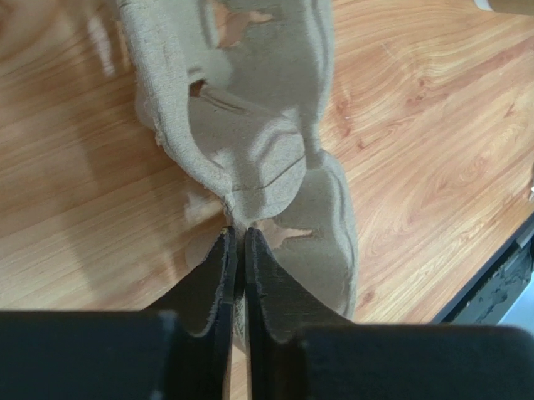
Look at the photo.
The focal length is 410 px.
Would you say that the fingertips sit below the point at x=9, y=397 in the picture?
no

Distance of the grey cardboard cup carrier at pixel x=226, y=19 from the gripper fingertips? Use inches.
3.8 inches

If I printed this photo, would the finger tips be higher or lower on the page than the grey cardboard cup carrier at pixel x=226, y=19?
lower

